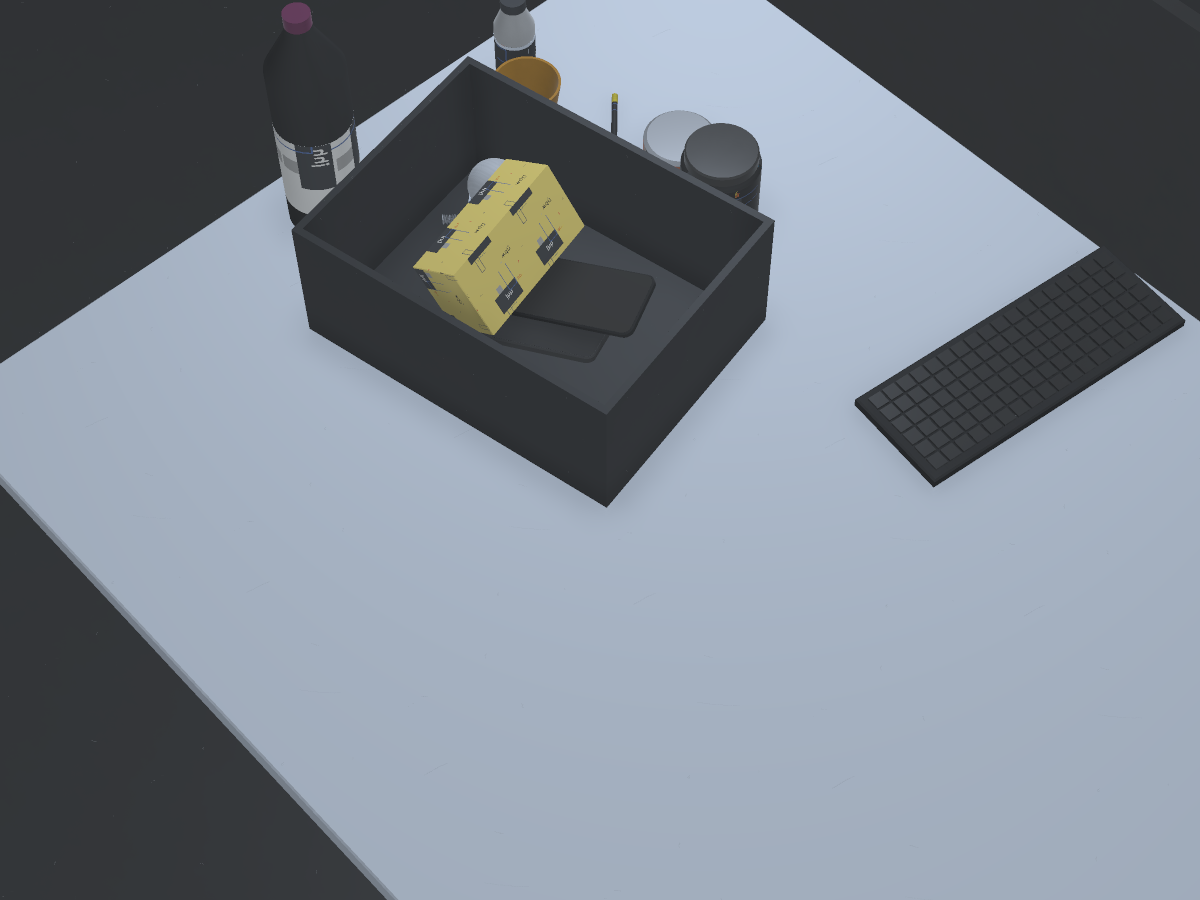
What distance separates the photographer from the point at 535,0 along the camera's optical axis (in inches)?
154.09

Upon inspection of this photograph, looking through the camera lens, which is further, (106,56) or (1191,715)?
(106,56)

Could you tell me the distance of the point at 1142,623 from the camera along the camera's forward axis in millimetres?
2270

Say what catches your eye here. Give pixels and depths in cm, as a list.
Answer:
- phone [589,298]: 233.1 cm
- box [500,245]: 228.4 cm

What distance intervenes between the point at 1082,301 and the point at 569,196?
0.58 metres

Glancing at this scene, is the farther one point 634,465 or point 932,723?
point 634,465

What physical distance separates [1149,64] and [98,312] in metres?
1.17

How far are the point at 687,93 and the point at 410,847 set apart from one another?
3.272ft

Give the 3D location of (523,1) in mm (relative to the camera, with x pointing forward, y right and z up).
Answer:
(2562, -87, 508)

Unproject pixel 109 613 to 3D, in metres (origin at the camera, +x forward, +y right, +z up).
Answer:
(3.241, -0.703, -0.234)

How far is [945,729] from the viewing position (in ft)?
7.23

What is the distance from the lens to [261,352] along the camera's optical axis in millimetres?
2461

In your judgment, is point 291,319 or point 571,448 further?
point 291,319

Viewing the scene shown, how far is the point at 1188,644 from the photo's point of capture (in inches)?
88.82

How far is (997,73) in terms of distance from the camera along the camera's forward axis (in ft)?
8.53

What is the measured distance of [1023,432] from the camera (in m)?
2.40

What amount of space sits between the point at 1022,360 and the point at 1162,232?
0.26 m

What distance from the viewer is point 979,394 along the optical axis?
94.70 inches
